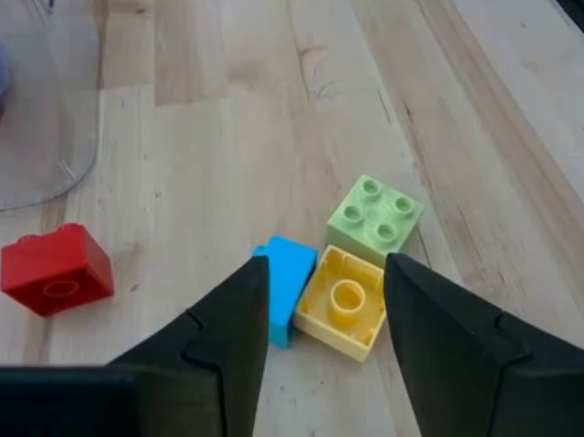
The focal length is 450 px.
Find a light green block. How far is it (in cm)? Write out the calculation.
Location: (372, 223)
Endpoints: (341, 206), (406, 238)
Size in the image = √((406 - 341)² + (238 - 206)²) = 72 px
Physical size ≈ 3.0 cm
Distance from the camera = focal length × physical size / size in the image = 450 × 3.0 / 72 = 18.8 cm
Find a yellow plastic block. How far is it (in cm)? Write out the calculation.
Location: (342, 307)
Endpoints: (326, 343), (366, 262)
Size in the image = √((366 - 326)² + (343 - 262)²) = 90 px
Physical size ≈ 3.5 cm
Distance from the camera = focal length × physical size / size in the image = 450 × 3.5 / 90 = 17.5 cm
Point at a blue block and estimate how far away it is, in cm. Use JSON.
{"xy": [289, 256], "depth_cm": 16.9}
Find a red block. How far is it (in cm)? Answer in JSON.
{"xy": [55, 263], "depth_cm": 16.8}
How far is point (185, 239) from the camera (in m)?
0.21
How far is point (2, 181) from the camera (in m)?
0.23
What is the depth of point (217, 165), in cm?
23.1
